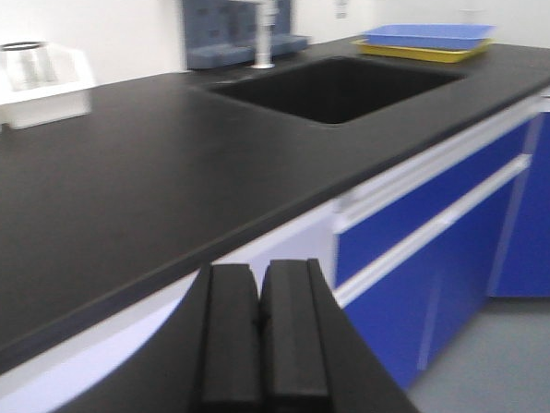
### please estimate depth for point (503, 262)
Its depth is about 138.0 cm.

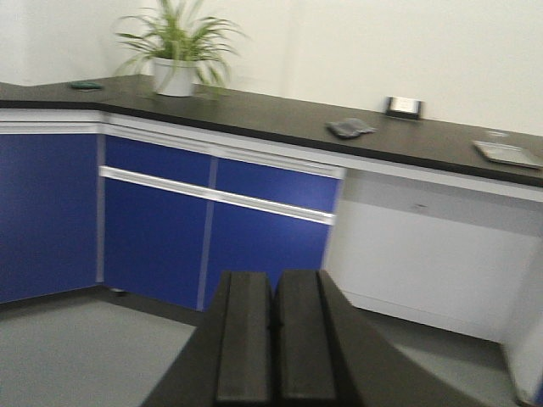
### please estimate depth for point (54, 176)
Its depth is about 133.9 cm.

